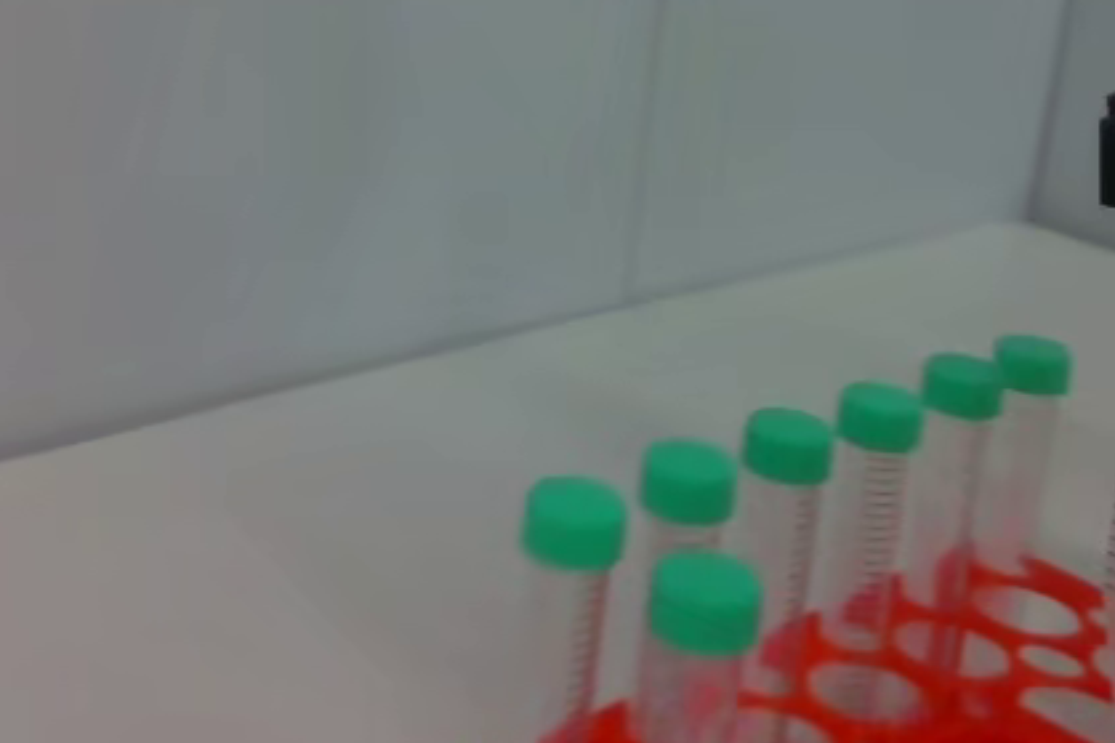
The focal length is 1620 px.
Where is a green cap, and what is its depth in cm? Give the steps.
Pixel: (706, 597)
Edges: (650, 604), (759, 604)
Apparent size = 759 − 650 = 109 px
Real size ≈ 2.0 cm
Distance from the camera = focal length × real size / apparent size = 1620 × 2.0 / 109 = 29.7 cm
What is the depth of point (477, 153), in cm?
68.0
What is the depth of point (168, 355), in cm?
60.6
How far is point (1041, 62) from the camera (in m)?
0.96
